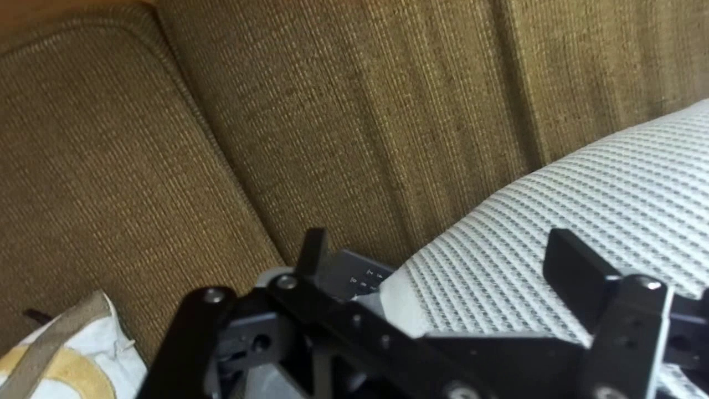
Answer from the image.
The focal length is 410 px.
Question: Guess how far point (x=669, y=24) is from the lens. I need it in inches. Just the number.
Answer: 12.9

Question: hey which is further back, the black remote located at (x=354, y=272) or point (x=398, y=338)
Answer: black remote located at (x=354, y=272)

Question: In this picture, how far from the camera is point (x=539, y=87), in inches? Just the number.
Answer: 12.8

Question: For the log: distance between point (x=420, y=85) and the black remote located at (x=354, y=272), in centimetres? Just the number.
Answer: 16.5

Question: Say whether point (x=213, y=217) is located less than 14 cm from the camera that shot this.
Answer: no

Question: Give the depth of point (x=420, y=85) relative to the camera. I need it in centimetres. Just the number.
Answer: 32.0

